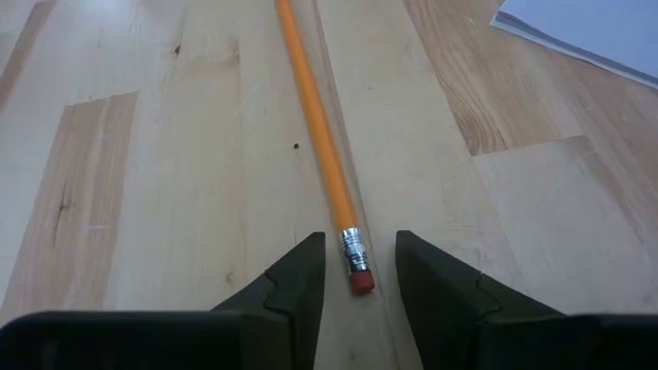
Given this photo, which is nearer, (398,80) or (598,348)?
(598,348)

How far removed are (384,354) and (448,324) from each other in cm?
3.7

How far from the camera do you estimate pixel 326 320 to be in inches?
4.11

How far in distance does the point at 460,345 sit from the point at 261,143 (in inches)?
3.96

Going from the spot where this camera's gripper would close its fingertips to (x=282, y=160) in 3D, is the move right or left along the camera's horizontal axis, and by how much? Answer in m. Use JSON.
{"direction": "left", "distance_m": 0.029}

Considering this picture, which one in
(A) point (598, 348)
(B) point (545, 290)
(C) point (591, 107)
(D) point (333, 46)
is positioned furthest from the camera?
(D) point (333, 46)

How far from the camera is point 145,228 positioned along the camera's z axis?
0.126 m

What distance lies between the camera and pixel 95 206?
13.3cm

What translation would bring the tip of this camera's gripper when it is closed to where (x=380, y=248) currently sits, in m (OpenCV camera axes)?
(0.007, 0.002, 0.004)

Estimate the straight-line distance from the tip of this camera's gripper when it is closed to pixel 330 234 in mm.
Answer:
12

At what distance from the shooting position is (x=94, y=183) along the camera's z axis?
137mm

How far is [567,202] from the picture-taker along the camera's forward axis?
113 mm

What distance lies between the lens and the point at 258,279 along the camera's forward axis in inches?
2.85

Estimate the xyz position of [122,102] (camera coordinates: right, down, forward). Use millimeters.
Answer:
(-96, -39, 154)

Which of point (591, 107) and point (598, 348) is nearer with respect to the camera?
point (598, 348)

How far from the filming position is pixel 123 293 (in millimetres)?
117

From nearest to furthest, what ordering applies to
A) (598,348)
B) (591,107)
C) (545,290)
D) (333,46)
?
1. (598,348)
2. (545,290)
3. (591,107)
4. (333,46)

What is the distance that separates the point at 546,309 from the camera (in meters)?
0.060

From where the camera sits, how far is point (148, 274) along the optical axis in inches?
4.66

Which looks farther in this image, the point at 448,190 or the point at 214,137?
the point at 214,137

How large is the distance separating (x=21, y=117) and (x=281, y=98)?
12.6 centimetres

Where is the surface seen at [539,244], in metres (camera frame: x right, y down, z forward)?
(0.069, 0.019, 0.109)

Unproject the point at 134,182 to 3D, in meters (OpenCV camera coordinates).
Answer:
(-0.079, -0.001, 0.135)

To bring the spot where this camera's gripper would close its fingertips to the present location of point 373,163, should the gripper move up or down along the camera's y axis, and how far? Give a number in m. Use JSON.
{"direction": "up", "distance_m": 0.027}

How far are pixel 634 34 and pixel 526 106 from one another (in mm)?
56

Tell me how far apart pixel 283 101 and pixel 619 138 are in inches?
5.10

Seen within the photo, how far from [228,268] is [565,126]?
135mm
